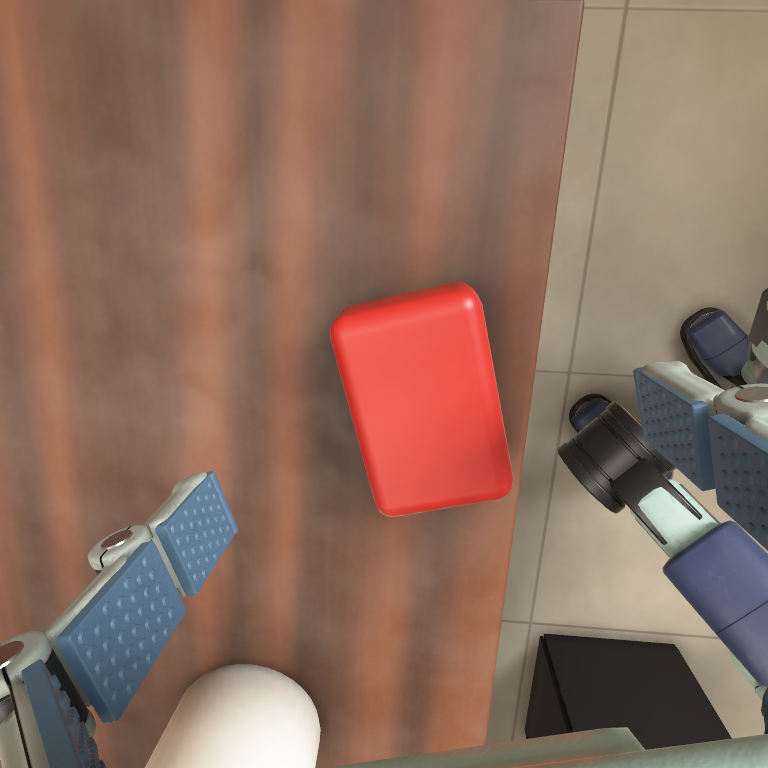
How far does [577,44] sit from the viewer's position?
18.9 centimetres

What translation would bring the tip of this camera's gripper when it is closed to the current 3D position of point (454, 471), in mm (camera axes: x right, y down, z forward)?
(17, 12, 38)

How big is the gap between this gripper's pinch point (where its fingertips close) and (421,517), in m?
0.096

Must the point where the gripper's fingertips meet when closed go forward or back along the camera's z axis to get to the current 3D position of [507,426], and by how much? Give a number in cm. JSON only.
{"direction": "forward", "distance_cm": 6.8}

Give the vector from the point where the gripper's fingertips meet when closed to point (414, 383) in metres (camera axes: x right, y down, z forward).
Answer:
(0.000, -0.024, 0.028)

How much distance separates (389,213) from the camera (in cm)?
21.1

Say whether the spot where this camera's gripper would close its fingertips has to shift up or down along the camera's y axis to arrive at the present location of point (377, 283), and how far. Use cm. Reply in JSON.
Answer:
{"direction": "up", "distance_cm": 6.7}

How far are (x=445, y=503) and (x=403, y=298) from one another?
0.281ft

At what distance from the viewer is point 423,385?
196mm

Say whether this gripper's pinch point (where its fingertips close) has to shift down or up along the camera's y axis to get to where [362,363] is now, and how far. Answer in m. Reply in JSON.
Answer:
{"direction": "up", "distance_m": 0.031}

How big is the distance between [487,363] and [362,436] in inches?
2.25

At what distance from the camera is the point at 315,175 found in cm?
20.9

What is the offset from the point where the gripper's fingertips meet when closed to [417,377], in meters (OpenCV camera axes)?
(0.001, -0.026, 0.027)

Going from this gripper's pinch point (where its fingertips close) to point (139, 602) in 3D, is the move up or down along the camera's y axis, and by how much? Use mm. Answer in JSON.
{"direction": "down", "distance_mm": 31}

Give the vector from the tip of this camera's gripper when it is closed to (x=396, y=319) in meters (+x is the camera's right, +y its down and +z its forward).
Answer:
(-0.007, -0.047, 0.021)

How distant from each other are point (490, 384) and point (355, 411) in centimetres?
5.4

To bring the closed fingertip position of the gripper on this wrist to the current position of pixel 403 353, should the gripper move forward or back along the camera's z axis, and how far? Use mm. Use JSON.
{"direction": "forward", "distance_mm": 24}

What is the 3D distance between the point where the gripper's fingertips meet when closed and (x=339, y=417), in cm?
7.9

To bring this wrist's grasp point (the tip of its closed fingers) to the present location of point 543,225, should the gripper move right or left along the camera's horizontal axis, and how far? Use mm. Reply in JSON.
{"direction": "right", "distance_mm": 53}

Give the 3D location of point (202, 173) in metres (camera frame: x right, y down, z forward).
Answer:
(-0.075, -0.087, 0.211)
